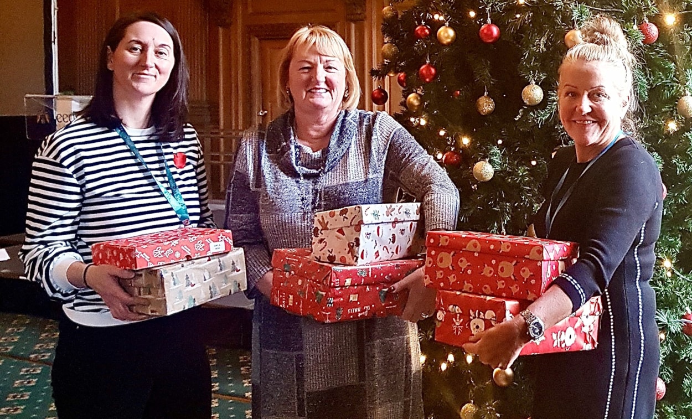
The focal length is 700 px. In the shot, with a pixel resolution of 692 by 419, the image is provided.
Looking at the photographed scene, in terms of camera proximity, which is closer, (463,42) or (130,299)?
(130,299)

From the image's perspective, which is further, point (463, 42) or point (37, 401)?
point (37, 401)

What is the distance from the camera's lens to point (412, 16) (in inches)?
95.8

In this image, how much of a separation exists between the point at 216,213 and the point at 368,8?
6.59ft

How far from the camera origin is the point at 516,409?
89.0 inches

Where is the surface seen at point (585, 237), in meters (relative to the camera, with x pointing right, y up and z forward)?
(0.43, -0.05, 1.28)

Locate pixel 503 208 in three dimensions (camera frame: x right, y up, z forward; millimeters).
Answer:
(484, 2, 2162)

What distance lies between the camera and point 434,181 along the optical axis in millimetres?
1609

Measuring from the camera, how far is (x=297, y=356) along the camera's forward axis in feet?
5.51

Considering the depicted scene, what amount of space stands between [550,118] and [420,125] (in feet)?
1.48

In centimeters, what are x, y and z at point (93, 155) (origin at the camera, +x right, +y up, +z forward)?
(-56, 12, 155)

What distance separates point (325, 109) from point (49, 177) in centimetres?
63

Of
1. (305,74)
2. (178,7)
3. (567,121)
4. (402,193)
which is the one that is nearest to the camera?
(567,121)

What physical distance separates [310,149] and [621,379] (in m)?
0.85

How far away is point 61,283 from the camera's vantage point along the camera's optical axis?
1497mm

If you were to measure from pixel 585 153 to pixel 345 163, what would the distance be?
548 millimetres

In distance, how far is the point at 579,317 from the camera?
129 centimetres

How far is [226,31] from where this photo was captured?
20.2 ft

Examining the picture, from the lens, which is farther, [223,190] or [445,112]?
[223,190]

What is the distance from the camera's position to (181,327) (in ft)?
5.42

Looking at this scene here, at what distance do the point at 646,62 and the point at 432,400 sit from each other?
1290mm

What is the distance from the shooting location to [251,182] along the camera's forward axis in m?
1.69

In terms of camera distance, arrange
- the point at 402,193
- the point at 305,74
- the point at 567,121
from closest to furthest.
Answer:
1. the point at 567,121
2. the point at 305,74
3. the point at 402,193
